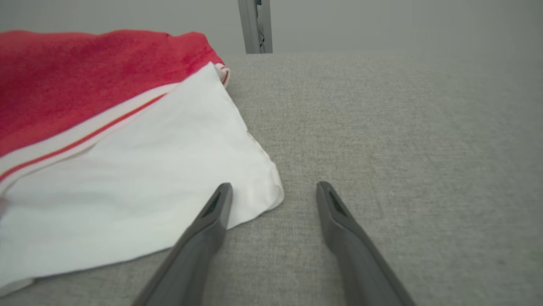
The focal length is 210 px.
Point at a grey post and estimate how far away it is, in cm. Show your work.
Location: (255, 25)
Opposite edges: (242, 27), (270, 25)
Size in the image = √((270 − 242)² + (27 − 25)²) = 28 px
True size ≈ 6.2 cm
Depth = focal length × true size ÷ size in the image = 210 × 6.2 ÷ 28 = 46.5 cm
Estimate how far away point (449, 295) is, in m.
0.074
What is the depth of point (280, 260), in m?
0.084
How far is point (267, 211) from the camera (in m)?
0.098
